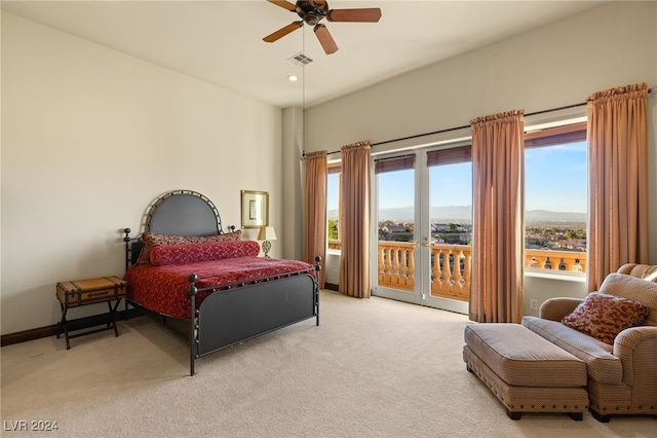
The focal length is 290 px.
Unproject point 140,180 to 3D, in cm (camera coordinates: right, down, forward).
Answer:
(-263, -54, 410)

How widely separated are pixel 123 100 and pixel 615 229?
19.3 feet

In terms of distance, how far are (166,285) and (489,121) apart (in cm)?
413

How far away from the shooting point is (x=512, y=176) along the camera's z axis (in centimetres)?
346

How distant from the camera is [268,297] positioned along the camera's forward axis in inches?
123

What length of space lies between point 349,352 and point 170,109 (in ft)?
13.8

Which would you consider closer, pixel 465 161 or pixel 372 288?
pixel 465 161

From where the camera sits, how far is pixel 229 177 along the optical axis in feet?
16.9

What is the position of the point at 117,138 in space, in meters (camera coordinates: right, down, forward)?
(-2.79, -1.07, 3.89)

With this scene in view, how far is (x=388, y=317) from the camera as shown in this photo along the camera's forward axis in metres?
4.00

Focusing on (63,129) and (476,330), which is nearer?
(476,330)

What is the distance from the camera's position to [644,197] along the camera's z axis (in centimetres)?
276

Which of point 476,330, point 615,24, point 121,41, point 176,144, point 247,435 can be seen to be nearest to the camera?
point 247,435

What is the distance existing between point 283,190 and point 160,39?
3154 millimetres

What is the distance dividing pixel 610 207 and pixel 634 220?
214mm

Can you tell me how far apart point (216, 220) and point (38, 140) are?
2.29 m

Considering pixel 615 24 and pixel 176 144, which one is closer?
pixel 615 24

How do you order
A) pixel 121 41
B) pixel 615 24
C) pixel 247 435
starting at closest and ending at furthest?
1. pixel 247 435
2. pixel 615 24
3. pixel 121 41

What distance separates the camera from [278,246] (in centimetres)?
600

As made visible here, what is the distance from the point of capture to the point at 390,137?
4727 millimetres

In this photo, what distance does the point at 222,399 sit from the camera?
2.18 metres

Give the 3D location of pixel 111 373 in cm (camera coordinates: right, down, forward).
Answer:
(-187, 133, 253)

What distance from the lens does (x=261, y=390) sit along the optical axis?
2.30 metres
